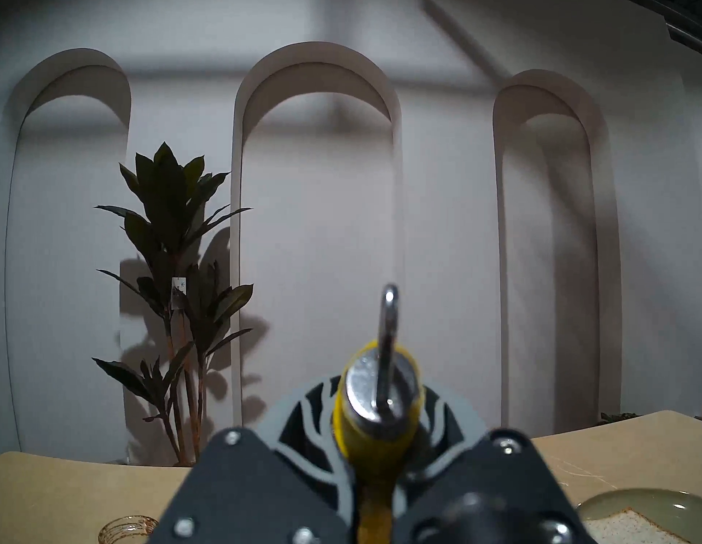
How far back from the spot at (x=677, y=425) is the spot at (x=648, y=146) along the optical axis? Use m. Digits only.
1.38
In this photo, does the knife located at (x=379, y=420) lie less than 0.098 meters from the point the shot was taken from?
yes
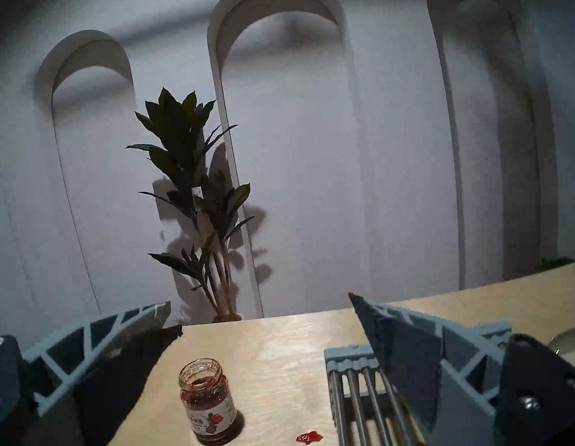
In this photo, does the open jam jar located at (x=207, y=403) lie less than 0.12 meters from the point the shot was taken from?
no
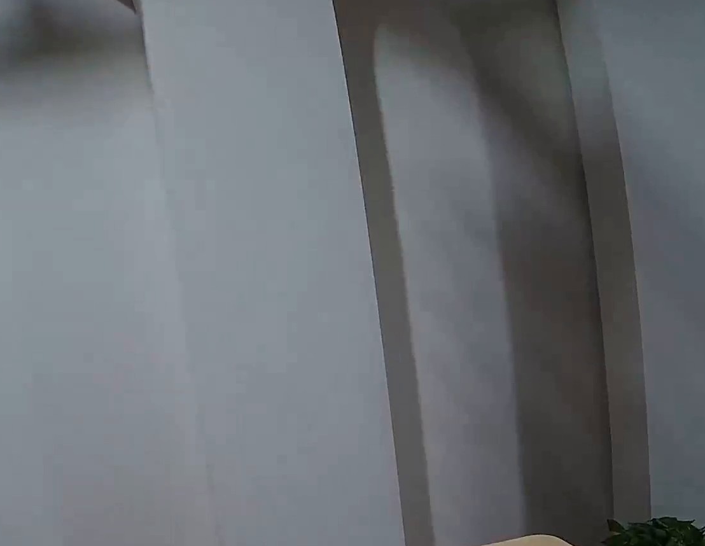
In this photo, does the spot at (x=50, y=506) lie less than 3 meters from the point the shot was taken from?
yes
